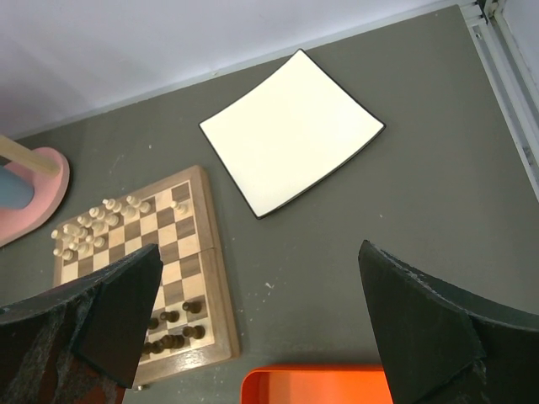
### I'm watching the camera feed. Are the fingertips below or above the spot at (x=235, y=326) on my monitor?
above

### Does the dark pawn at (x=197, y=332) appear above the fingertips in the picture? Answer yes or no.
no

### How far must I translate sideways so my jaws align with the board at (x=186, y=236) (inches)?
5 inches left

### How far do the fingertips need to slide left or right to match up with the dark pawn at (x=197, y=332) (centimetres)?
9 centimetres left

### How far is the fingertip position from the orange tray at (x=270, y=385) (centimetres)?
about 31 centimetres

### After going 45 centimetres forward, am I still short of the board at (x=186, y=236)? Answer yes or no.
no

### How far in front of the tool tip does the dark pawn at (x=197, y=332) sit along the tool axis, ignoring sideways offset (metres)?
about 0.06 metres

